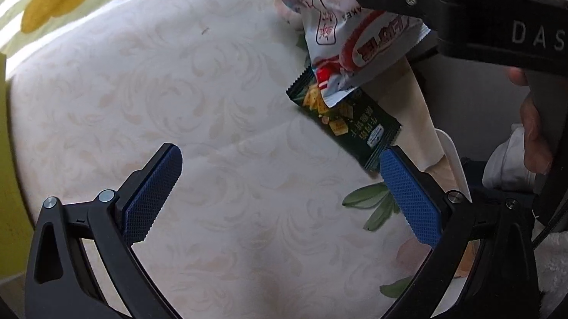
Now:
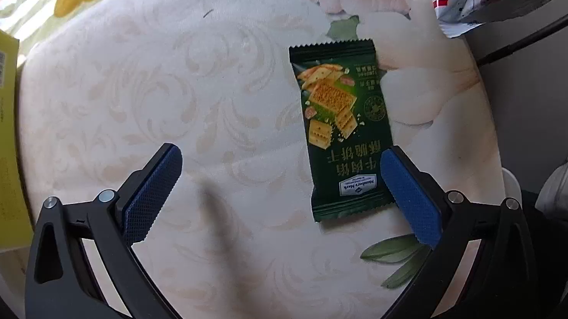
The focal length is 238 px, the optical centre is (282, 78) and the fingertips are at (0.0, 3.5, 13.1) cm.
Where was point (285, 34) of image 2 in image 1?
[267, 46]
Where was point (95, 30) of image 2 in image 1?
[97, 46]
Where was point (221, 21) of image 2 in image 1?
[216, 37]
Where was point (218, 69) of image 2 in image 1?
[219, 74]
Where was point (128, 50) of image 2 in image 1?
[137, 62]
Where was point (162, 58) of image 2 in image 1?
[171, 68]
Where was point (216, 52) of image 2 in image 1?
[216, 61]
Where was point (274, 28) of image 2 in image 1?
[259, 41]
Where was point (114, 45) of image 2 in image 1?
[122, 58]
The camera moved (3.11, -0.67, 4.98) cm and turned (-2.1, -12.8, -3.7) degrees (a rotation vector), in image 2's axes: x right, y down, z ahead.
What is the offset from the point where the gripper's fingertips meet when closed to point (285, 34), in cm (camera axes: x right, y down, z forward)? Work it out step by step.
In image 1: (267, 46)
Lens distortion: small
With the camera's turn undone = (267, 46) rotated by (2.1, 12.8, 3.7) degrees = (323, 37)
Parallax in x = 323 - 285 = 38 px
Pixels from centre = 323 - 282 = 41 px
Depth = (focal length × move right - pixels from centre × move ahead) / parallax = (238 × 3.11 - 41 × 4.98) / 38 = (740.18 - 204.18) / 38 = 536 / 38 = 14.1 cm
Right of the camera = (x - centre x) × depth / focal length = (285 - 282) × 14.1 / 238 = 0.2 cm
Down from the camera = (y - centre y) × depth / focal length = (34 - 78) × 14.1 / 238 = -2.6 cm
From the fingertips = (right, down, depth) - fingertips = (0.2, -2.6, 14.1) - (0.0, 3.5, 13.1) = (0.2, -6.1, 1.0) cm
Between the fingers? no
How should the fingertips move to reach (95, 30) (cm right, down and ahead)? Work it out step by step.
In image 1: (97, 46)
Lens distortion: too large to triangulate
Estimated depth ≈ 15.4 cm
Right of the camera ≈ -16.0 cm
Down from the camera ≈ -4.1 cm
From the fingertips = (right, down, depth) - fingertips = (-16.0, -4.1, 15.4) - (0.0, 3.5, 13.1) = (-16.0, -7.6, 2.3) cm
Between the fingers? no
